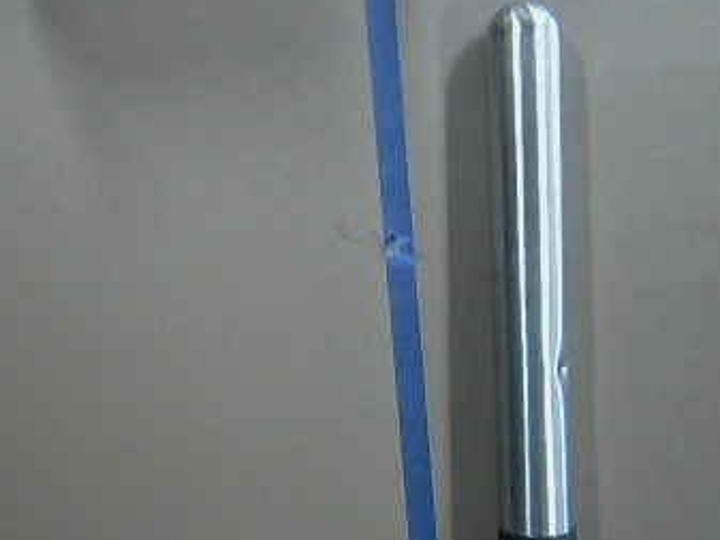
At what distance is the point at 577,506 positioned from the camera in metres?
0.35

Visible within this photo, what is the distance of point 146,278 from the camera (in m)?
0.33

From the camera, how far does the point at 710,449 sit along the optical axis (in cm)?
35.3

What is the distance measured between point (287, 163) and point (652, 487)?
0.17m

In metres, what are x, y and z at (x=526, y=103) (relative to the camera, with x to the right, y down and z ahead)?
(0.053, -0.053, 0.329)

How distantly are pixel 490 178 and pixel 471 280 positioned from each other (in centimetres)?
3.5

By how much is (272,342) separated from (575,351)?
0.10 metres

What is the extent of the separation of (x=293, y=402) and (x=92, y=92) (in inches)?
4.87

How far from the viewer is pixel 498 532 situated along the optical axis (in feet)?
1.10

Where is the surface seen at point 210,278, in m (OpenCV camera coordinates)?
(-0.051, 0.003, 0.335)

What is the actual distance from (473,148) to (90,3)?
0.14 metres

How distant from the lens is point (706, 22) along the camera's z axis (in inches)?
13.69

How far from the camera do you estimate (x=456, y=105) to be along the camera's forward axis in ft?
1.12

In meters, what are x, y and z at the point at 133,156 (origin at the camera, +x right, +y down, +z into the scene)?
(-0.076, -0.038, 0.331)

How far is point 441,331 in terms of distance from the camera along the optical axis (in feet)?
1.12

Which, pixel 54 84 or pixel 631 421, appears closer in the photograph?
pixel 54 84

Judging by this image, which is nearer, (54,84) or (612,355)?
(54,84)

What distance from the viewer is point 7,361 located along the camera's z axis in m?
0.33

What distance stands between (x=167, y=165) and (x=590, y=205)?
0.14m

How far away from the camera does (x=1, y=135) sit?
1.071 ft
